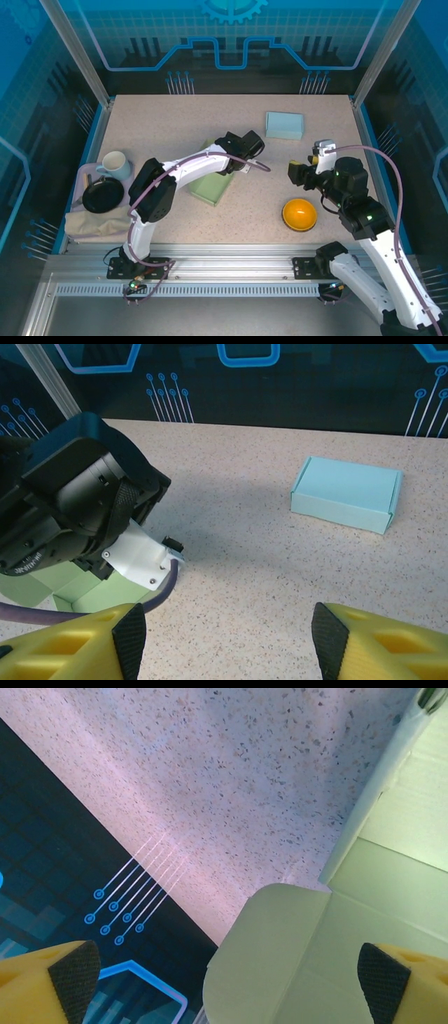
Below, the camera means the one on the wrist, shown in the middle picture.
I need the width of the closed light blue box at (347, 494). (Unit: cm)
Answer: 15.5
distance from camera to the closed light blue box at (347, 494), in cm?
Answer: 42.7
